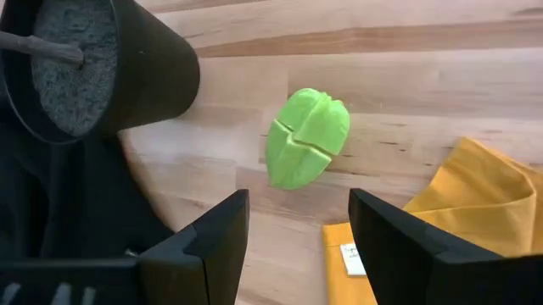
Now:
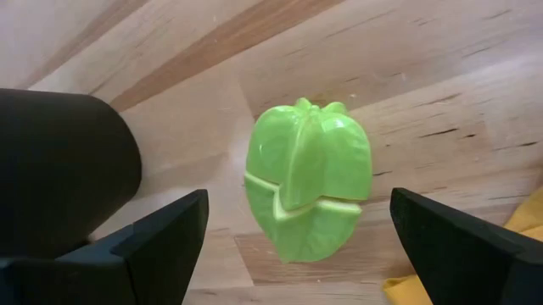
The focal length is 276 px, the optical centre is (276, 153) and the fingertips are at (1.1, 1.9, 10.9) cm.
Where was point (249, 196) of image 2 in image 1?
[271, 134]
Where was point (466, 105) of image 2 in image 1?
[406, 132]
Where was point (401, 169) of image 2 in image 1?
[360, 157]
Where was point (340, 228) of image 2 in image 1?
[314, 168]
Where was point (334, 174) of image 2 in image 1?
[325, 135]
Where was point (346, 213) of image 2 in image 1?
[323, 158]
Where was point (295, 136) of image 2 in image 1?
[314, 106]
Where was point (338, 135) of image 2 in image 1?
[336, 114]
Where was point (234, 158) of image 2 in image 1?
[263, 115]
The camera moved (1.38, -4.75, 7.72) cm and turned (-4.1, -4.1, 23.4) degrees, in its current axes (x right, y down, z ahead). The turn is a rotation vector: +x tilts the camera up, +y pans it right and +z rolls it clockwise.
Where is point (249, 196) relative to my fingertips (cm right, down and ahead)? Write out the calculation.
Match in image 1: (271, 134)
Lens distortion: small
Without the rotation = (271, 134) rotated by (4.1, 4.1, -23.4) degrees = (279, 114)
Shift in y = 114 - 196 = -82 px
Pixels from centre = 114 - 153 = -39 px
Depth = (focal length · move down - pixels from centre · move ahead) / shift = (276 · (-4.75) - (-39) · 7.72) / (-82) = (-1311 - (-301.08)) / (-82) = -1009.92 / (-82) = 12.3 cm
Right of the camera = (x - centre x) · depth / focal length = (249 - 276) · 12.3 / 276 = -1.2 cm
Down from the camera = (y - centre y) · depth / focal length = (196 - 153) · 12.3 / 276 = 1.9 cm
Offset = (right, down, depth) - fingertips = (-1.2, 1.9, 12.3) - (1.1, 1.9, 10.9) = (-2.3, 0.0, 1.4) cm
If I closed now, would that point be between the fingertips? maybe
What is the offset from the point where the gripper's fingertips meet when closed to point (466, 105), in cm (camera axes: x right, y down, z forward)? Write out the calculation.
Match in image 1: (406, 132)
Lens distortion: small
Without the rotation = (406, 132) rotated by (4.1, 4.1, -23.4) degrees = (408, 55)
Shift in x = 408 - 466 = -58 px
Pixels from centre = 408 - 276 = 132 px
Depth = (focal length · move right - pixels from centre · move ahead) / shift = (276 · 1.38 - 132 · 7.72) / (-58) = (380.88 - 1019.04) / (-58) = -638.16 / (-58) = 11.0 cm
Right of the camera = (x - centre x) · depth / focal length = (466 - 276) · 11.0 / 276 = 7.6 cm
Down from the camera = (y - centre y) · depth / focal length = (105 - 153) · 11.0 / 276 = -1.9 cm
Offset = (right, down, depth) - fingertips = (7.6, -1.9, 11.0) - (1.1, 1.9, 10.9) = (6.5, -3.8, 0.1) cm
If I closed now, would that point be between the fingertips? no
